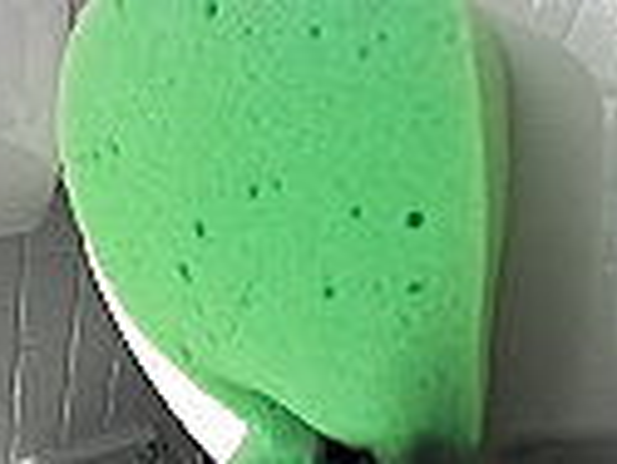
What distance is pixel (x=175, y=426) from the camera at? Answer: 101 centimeters
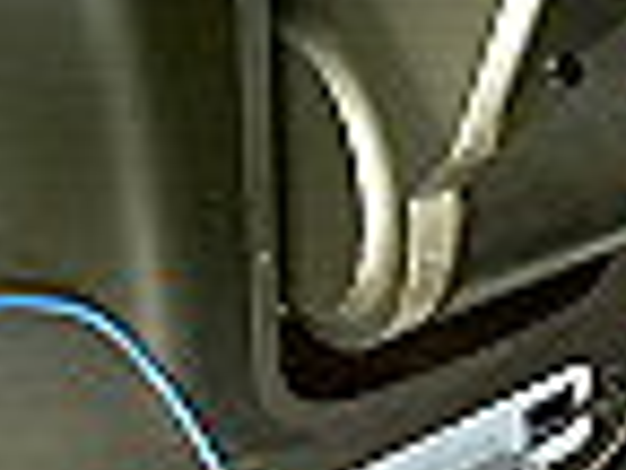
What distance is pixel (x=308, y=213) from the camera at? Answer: 26 centimeters
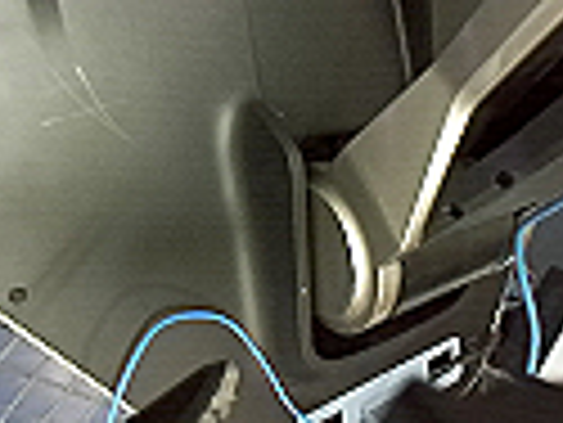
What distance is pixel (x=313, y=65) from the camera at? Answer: 36 centimeters
